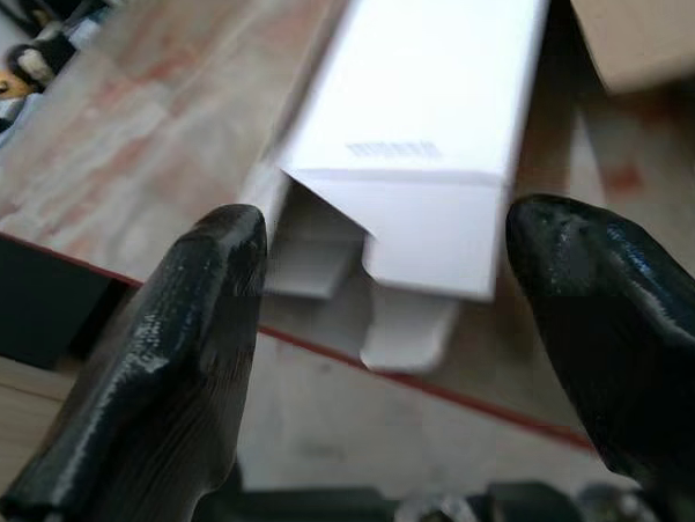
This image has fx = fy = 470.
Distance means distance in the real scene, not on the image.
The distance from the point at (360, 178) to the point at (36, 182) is 36 centimeters.
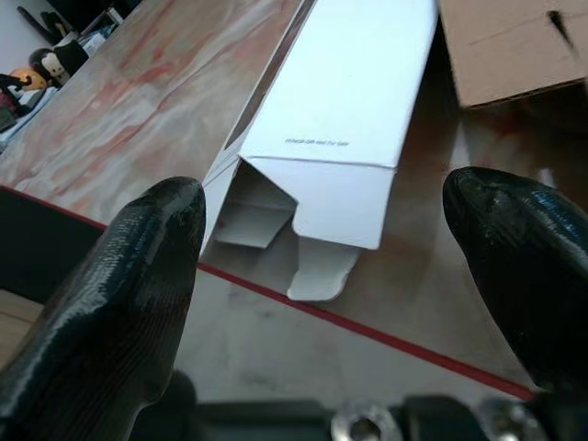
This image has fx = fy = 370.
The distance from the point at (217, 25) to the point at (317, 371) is 75 centimeters.
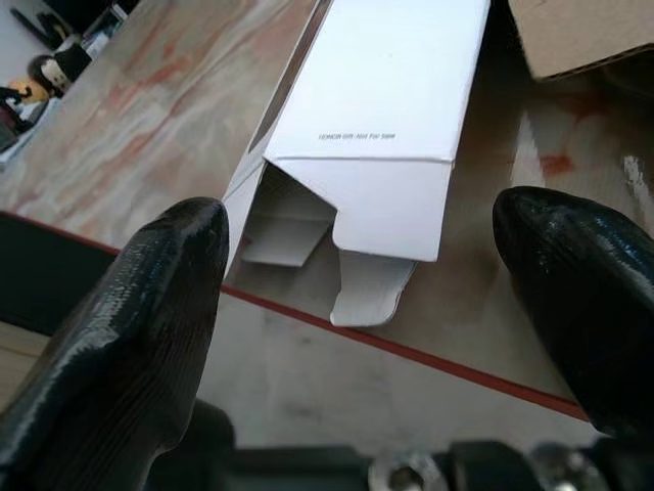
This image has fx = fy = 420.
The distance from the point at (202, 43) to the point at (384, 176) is 30 centimeters.
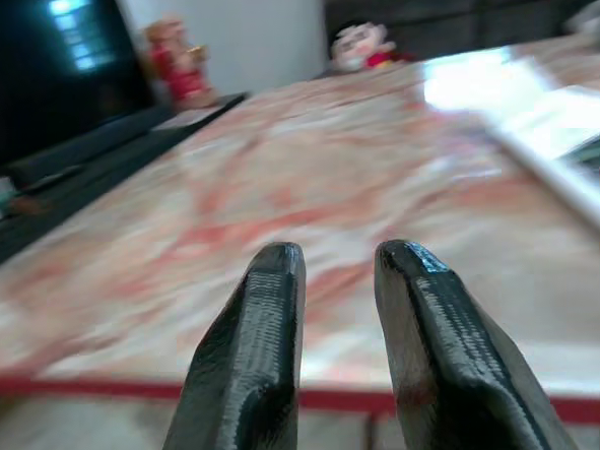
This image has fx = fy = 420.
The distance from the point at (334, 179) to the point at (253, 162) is 14 centimeters.
